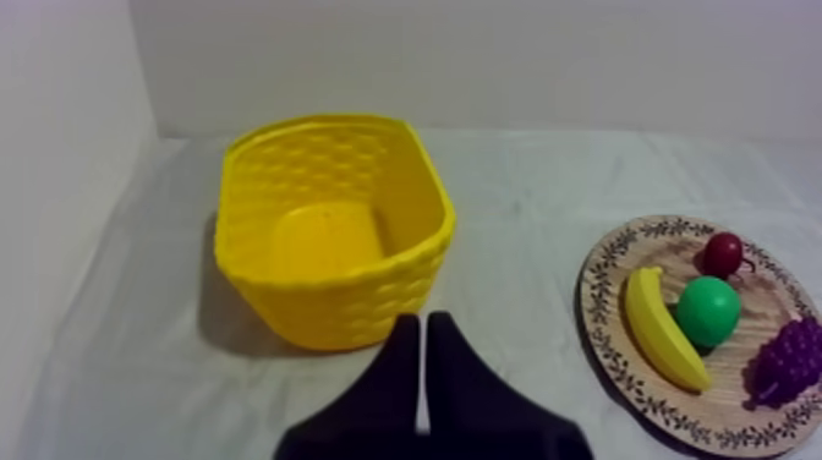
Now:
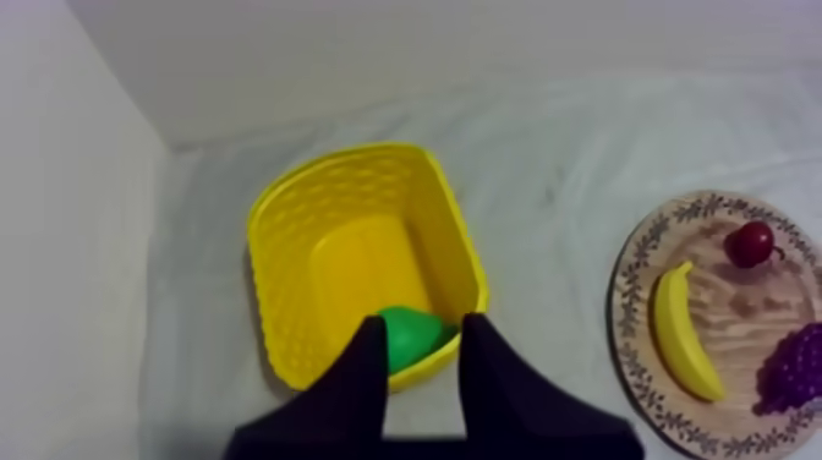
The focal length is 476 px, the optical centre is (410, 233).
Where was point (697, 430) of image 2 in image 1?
[685, 418]
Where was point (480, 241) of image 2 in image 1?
hidden
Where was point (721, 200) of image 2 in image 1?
[687, 223]
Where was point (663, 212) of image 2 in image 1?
[630, 227]
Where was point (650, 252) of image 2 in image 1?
[618, 256]
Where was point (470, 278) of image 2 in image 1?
[437, 216]
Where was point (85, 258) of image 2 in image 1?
[56, 167]
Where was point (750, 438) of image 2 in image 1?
[745, 431]
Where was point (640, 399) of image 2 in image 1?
[616, 381]
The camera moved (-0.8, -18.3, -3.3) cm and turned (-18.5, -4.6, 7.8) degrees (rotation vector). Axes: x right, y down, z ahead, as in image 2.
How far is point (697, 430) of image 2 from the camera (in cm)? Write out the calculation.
In image 1: (685, 418)
Lens distortion: too large to triangulate
Depth ≈ 37.9 cm
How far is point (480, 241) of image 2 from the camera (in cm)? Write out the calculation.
In image 1: hidden, so can't triangulate
Depth ≈ 53.1 cm
